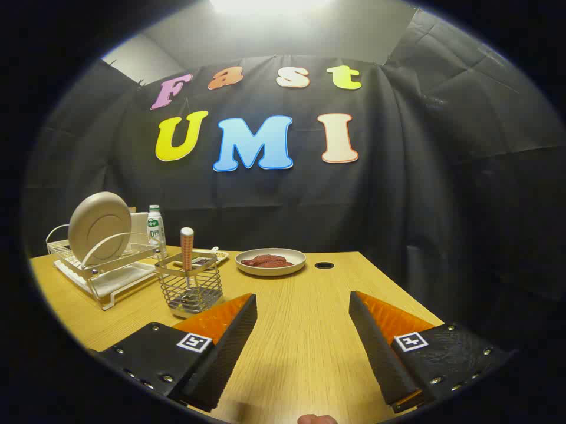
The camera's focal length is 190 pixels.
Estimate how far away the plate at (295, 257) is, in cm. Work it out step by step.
True span ≈ 19.9 cm
Opposite edges: (235, 262), (305, 262)
Span in pixels = 305 - 235 = 70 px
Depth = focal length × true span / span in pixels = 190 × 19.9 / 70 = 54.0 cm
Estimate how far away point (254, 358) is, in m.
0.157
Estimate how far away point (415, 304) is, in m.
0.270
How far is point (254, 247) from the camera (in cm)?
77.2
